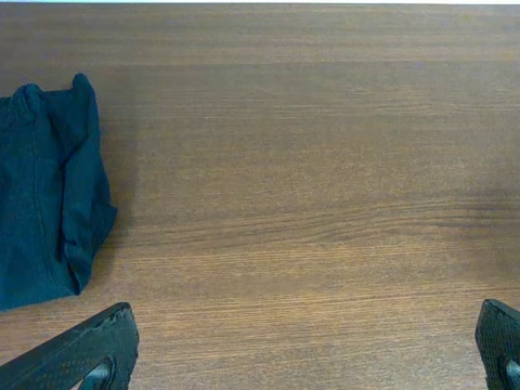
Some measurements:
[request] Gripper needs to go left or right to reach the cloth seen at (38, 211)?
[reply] left
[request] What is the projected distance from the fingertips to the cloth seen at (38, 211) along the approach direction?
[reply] approximately 213 mm
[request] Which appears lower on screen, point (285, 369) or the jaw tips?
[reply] point (285, 369)
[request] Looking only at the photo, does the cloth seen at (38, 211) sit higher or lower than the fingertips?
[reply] higher
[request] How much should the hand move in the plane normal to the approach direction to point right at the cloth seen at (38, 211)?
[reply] 252 mm to the left / 84 mm down
